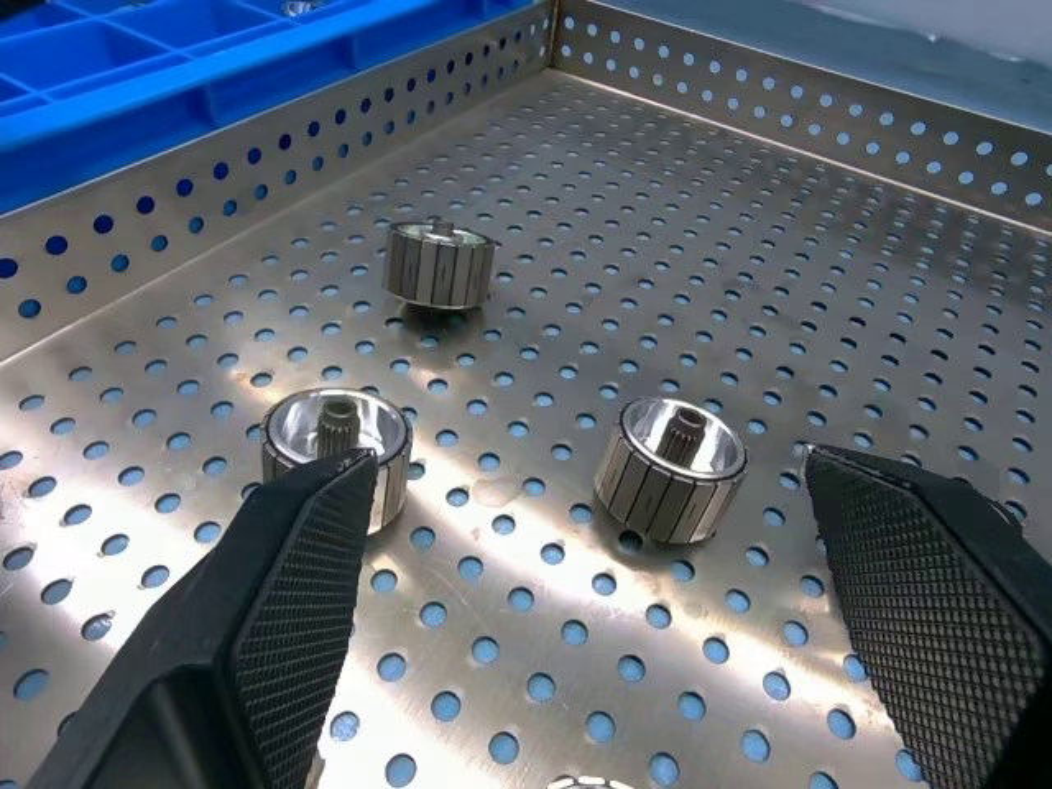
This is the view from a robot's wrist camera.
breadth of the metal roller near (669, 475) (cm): 3.7
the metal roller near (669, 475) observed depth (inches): 7.0
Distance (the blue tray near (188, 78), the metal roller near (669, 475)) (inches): 8.9
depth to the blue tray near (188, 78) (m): 0.241
